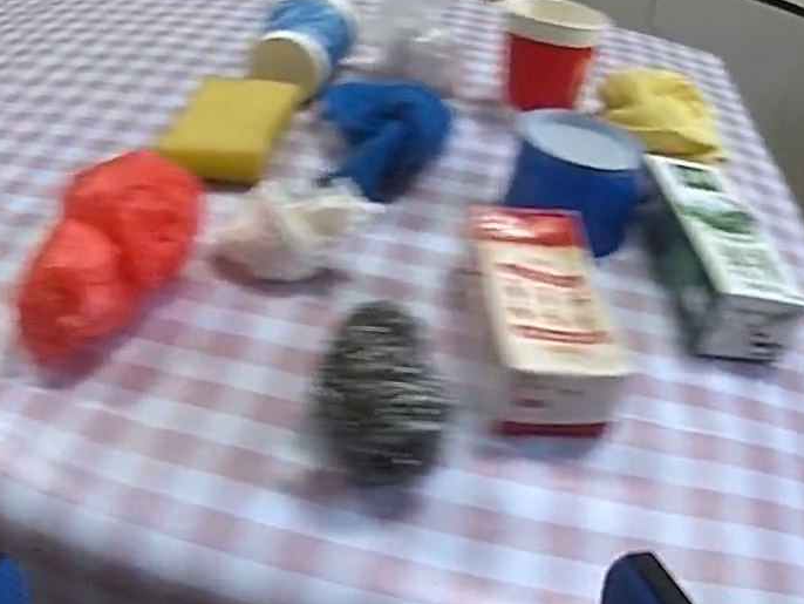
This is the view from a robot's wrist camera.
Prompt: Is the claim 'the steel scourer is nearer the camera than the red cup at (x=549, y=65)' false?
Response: no

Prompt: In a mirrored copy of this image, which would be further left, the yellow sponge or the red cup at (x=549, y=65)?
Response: the red cup

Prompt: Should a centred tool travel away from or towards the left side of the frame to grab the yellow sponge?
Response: towards

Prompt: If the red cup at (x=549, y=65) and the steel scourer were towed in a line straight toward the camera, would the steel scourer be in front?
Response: yes

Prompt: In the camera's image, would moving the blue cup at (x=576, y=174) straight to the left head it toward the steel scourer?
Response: yes

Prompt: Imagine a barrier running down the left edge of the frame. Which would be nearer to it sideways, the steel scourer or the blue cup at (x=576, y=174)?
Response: the steel scourer

